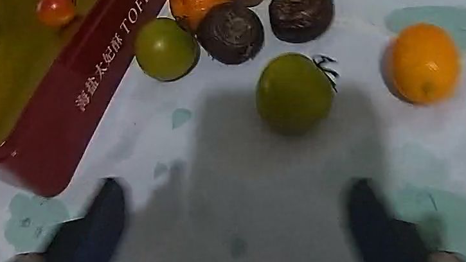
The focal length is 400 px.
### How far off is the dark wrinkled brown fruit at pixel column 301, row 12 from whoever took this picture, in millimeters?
It's 215 millimeters away.

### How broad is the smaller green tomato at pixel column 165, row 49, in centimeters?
3.7 centimeters, roughly.

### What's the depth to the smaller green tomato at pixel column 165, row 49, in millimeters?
217 millimeters.

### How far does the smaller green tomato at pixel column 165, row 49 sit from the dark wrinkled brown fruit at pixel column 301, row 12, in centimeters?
About 7.8 centimeters.

